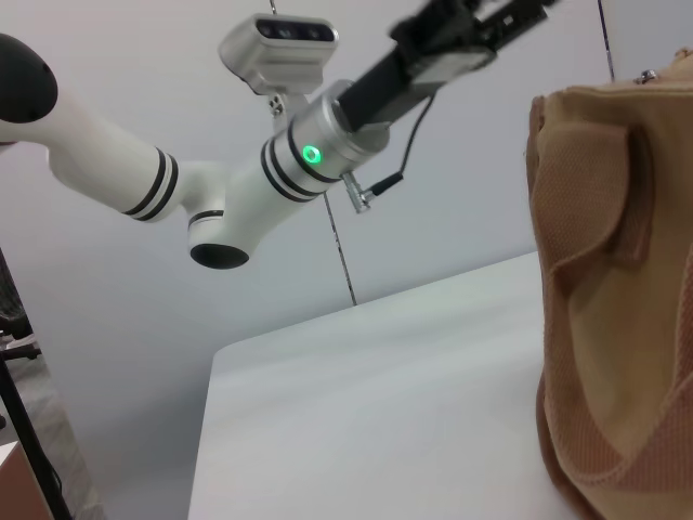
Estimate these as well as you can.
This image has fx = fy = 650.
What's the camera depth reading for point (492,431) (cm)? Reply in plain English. The estimated depth of point (492,431) from the camera is 46.4 centimetres.
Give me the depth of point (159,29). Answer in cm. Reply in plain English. The camera sees point (159,29) at a depth of 76.7 centimetres.
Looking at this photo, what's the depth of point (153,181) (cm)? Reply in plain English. Along the camera's viewing axis, point (153,181) is 51.8 centimetres out.
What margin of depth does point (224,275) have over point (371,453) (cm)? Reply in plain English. From the camera, point (224,275) is more distant than point (371,453) by 35.5 centimetres.
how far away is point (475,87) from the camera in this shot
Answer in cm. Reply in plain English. Measured from the camera, point (475,87) is 83.7 centimetres away.
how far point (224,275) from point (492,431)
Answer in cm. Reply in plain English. The direct distance between point (224,275) and point (492,431) works out to 46.3 centimetres.
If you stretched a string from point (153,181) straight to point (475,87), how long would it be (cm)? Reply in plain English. The 3D distance between point (153,181) and point (475,87) comes to 47.5 centimetres.
